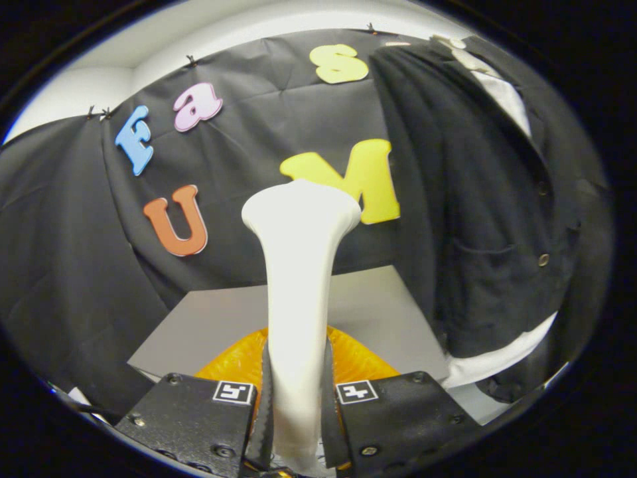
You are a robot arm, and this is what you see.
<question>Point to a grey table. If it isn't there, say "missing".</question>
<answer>(381, 312)</answer>
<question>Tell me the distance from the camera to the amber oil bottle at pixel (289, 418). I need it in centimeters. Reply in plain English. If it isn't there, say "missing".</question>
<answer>missing</answer>
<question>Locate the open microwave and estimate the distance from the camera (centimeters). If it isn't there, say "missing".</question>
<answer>missing</answer>
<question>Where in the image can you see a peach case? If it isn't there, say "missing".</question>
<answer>missing</answer>
